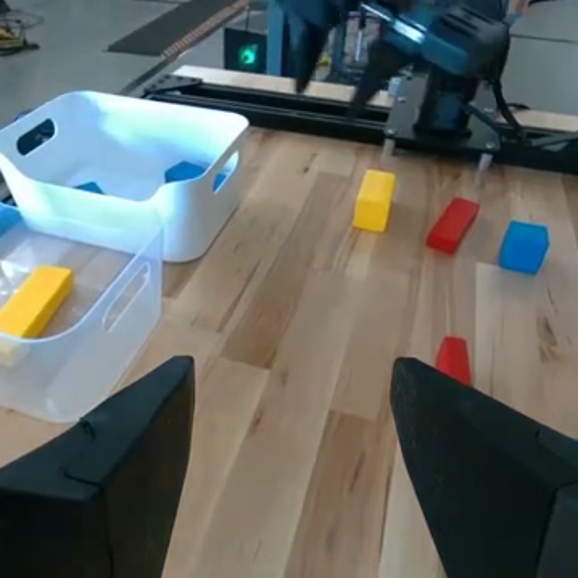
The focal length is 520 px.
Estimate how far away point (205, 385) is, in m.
0.342
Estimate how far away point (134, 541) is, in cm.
6.8
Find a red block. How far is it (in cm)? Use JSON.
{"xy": [446, 234], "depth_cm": 45.5}
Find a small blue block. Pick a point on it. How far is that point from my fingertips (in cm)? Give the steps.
Where the fingertips would meet: at (303, 384), depth ≈ 11.0 cm
Small blue block: at (525, 242), depth ≈ 42.6 cm
Ahead = object depth - fingertip depth = 42.6 - 11.0 = 31.6 cm
Right of the fingertips ≈ 21.3 cm
Down from the fingertips ≈ -6.1 cm
Total distance = sqrt(ahead^2 + right^2 + down^2) = sqrt(31.6^2 + 21.3^2 + (-6.1)^2) = 38.6 cm
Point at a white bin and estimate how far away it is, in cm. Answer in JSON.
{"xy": [107, 140], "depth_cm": 53.7}
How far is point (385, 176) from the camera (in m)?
0.493
